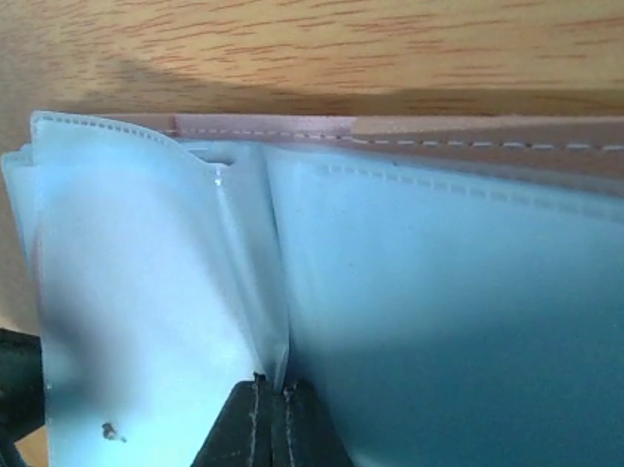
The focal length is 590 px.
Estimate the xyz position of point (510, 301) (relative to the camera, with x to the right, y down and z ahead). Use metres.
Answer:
(0.022, 0.007, 0.067)

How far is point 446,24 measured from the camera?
0.065m

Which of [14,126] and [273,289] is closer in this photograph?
[273,289]

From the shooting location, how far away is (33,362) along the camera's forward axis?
123mm

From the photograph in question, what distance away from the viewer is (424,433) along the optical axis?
0.262 feet

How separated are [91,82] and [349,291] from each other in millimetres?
78

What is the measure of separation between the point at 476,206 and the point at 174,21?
62 millimetres

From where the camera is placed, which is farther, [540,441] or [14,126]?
[14,126]

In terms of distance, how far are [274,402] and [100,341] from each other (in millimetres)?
48

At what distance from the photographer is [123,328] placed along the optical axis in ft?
0.367

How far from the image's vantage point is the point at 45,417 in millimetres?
129

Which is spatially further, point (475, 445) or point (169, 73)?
point (169, 73)

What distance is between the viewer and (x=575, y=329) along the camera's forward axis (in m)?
0.063

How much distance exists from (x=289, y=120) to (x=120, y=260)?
4.5 centimetres

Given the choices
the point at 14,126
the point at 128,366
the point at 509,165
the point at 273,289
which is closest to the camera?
the point at 509,165

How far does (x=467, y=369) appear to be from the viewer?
0.073 m

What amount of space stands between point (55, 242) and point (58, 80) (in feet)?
0.137

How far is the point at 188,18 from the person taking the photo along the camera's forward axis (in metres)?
0.095

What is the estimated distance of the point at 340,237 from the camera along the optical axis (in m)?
0.080

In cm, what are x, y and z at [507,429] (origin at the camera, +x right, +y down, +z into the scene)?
(2.3, 2.3, 7.1)

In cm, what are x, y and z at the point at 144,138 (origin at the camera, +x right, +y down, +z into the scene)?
(-2.8, -1.6, 9.5)

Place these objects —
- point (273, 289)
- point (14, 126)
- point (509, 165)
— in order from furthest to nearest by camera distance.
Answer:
point (14, 126) > point (273, 289) > point (509, 165)

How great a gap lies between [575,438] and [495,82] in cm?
3.9
